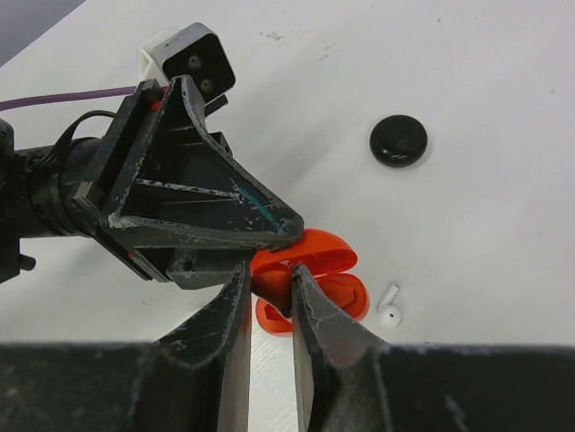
From the point at (263,387), how far is the point at (66,203)?
1) 19.8 cm
2) 4.1 cm
3) 9.0 cm
4) 1.9 cm
1)

What's the distance to the point at (216,4) from the camera position?
1) 72.4 cm
2) 48.1 cm
3) 109.0 cm
4) 164.2 cm
2)

What's the camera's distance to the point at (414,106)?
1) 67.9 cm
2) 224.1 cm
3) 123.4 cm
4) 37.4 cm
4)

